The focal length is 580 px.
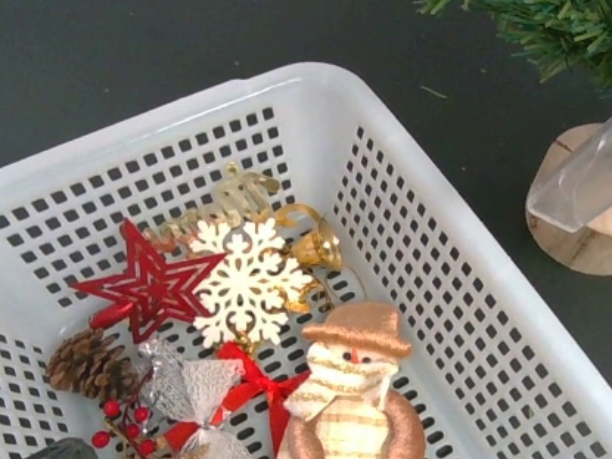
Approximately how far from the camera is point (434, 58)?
499mm

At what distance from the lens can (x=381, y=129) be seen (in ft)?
1.06

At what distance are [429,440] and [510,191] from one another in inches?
7.73

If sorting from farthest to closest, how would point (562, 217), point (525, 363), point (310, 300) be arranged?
point (310, 300)
point (562, 217)
point (525, 363)

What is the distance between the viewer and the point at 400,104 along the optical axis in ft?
1.55

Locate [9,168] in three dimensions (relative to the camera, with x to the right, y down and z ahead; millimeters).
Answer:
(-152, -31, 319)

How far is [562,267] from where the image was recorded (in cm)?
38.7

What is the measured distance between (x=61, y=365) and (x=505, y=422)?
245 millimetres

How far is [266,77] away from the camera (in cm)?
34.8

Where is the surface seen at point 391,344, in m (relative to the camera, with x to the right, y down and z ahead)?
(0.051, 0.069, 0.340)

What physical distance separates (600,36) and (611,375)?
215mm

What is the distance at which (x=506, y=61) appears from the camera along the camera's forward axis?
494 mm

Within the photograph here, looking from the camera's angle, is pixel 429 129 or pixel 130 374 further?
pixel 429 129

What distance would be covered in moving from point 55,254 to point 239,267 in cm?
10.5

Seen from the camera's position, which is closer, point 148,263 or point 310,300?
point 148,263

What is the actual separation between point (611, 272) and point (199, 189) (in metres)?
0.28

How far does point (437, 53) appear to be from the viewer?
1.648 ft

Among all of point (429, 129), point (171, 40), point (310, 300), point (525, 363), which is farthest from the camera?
point (171, 40)

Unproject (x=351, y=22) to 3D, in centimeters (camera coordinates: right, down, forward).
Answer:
(4.2, -18.2, 52.7)

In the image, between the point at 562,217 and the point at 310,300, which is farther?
the point at 310,300

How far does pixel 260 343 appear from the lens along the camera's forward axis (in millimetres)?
363

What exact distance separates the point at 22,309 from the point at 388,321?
214 millimetres

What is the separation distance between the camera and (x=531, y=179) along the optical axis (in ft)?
1.40
